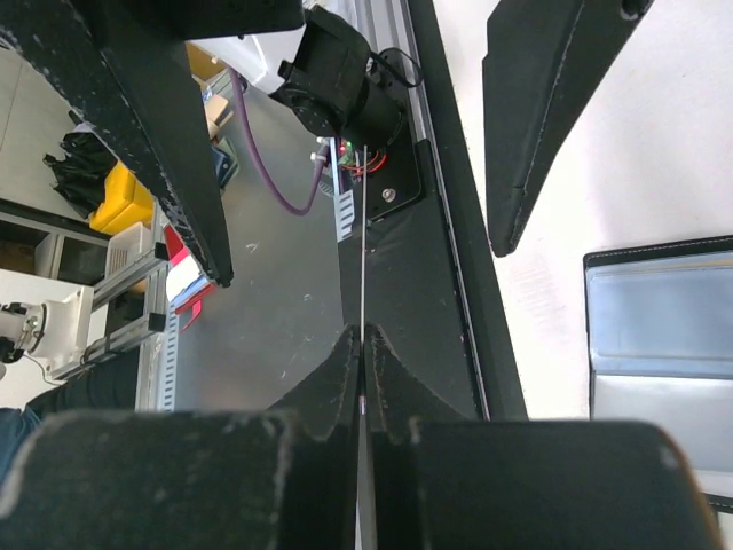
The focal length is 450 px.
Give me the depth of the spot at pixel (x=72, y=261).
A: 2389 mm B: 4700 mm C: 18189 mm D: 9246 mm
A
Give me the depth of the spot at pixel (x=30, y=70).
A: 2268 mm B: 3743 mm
A
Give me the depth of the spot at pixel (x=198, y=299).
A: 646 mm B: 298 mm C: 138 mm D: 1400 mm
A
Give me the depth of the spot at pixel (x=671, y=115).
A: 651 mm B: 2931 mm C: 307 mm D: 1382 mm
C
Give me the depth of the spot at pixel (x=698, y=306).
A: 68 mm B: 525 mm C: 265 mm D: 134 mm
C
